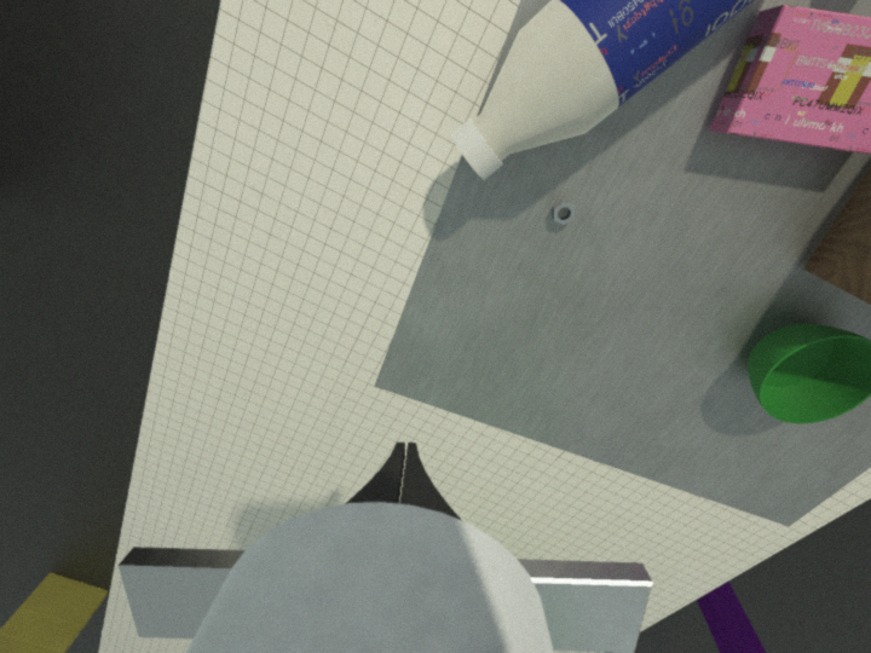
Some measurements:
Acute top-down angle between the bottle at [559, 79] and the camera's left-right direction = 40°
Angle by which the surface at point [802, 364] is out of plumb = 90°
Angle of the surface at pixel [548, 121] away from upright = 55°
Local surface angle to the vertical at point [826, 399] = 14°
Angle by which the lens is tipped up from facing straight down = 30°
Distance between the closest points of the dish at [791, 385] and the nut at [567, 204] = 0.168 m
